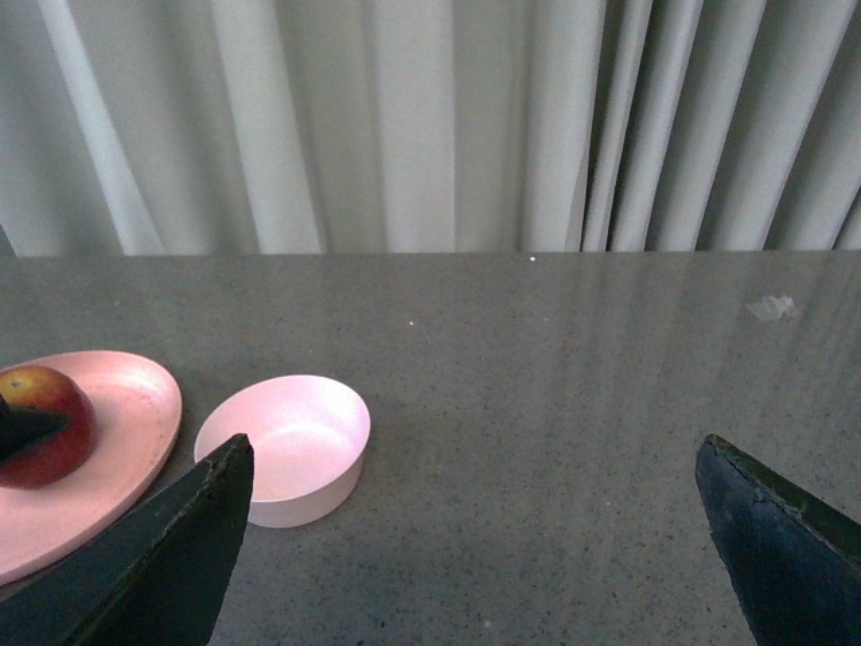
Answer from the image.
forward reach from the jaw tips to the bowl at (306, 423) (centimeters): 26
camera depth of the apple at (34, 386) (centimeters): 38
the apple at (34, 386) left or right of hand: left
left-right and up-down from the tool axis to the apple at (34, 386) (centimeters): left by 29 / down by 15
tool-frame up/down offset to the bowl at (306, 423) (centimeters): down by 21
